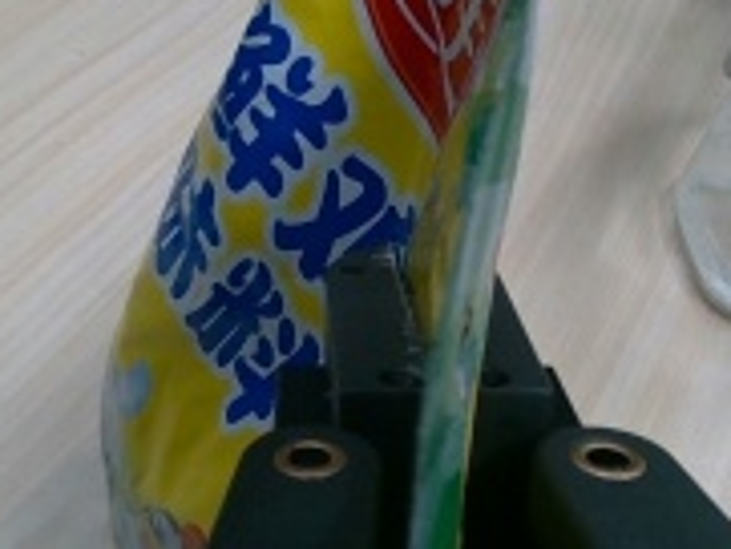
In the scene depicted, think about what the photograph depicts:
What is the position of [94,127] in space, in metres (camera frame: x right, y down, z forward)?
(-0.099, -0.054, 0.315)

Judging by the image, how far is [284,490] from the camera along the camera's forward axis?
0.07 meters

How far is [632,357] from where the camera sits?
28.1 cm

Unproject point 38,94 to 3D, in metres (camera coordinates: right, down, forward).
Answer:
(-0.122, -0.067, 0.321)

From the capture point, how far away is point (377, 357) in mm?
88

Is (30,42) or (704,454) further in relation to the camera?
(30,42)

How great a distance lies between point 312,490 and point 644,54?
355 mm

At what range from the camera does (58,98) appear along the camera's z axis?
0.32 metres

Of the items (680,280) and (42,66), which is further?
(42,66)

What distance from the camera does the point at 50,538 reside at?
0.727 ft

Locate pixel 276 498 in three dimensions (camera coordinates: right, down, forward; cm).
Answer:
(-0.7, 1.7, 6.8)

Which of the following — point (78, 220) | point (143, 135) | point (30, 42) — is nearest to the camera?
point (78, 220)

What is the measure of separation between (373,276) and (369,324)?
1.8cm

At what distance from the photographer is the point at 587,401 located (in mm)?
269

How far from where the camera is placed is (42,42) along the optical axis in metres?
0.34

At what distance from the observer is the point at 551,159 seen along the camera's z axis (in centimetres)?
33.3

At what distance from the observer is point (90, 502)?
22.9 centimetres

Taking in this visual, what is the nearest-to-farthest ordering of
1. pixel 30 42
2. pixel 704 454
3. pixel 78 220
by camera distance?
pixel 704 454
pixel 78 220
pixel 30 42

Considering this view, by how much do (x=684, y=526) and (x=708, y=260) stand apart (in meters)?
0.25

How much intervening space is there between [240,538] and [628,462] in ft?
0.11

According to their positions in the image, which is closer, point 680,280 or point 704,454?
point 704,454

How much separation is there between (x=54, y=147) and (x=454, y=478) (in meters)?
0.27

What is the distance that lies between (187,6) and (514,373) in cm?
31.8
